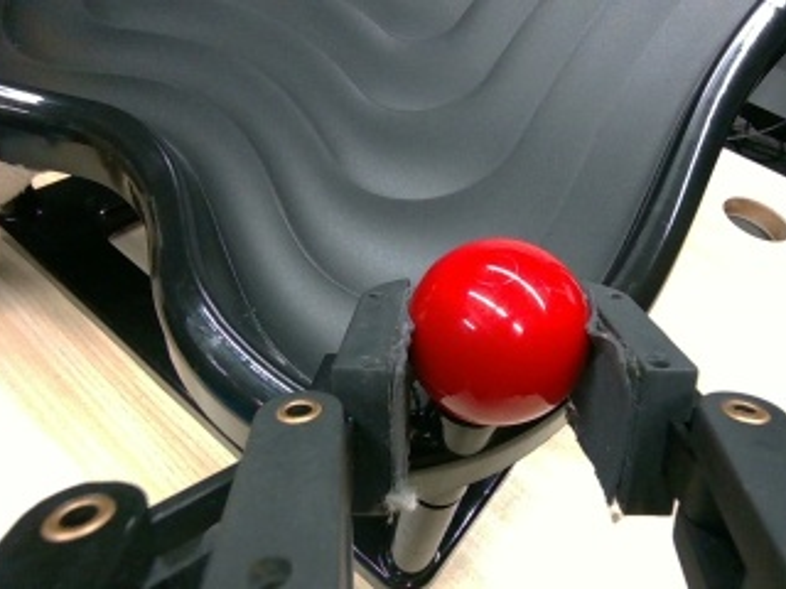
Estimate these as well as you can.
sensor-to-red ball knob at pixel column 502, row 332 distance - 3 inches.
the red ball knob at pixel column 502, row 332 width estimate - 1 inch.
